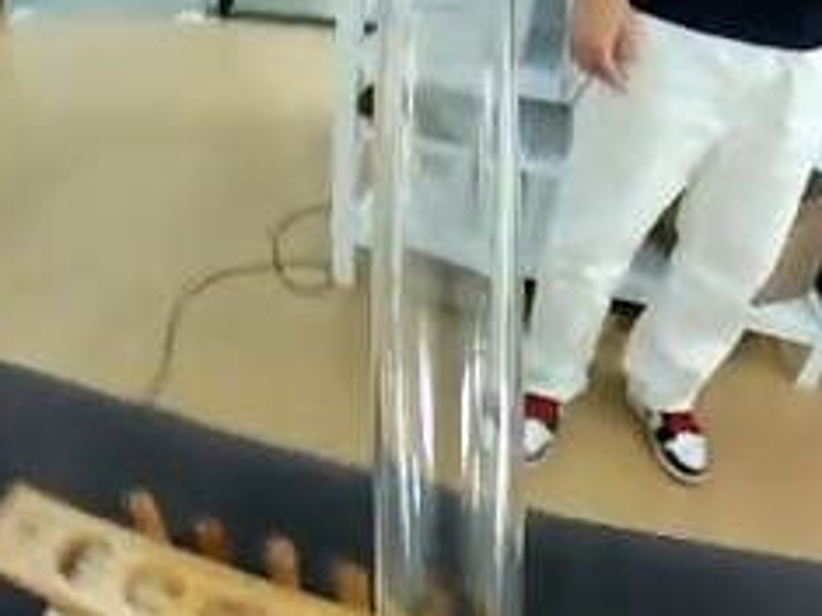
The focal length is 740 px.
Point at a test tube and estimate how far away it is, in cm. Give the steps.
Position in the image: (442, 152)
Endpoints: (377, 523), (521, 522)
Apparent size = sqrt((521 - 377)^2 + (523 - 522)^2) = 144 px
Physical size ≈ 2.0 cm
Distance from the camera = focal length * physical size / apparent size = 740 * 2.0 / 144 = 10.3 cm
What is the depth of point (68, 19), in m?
3.056
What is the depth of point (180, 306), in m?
1.643
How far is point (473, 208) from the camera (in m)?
0.105
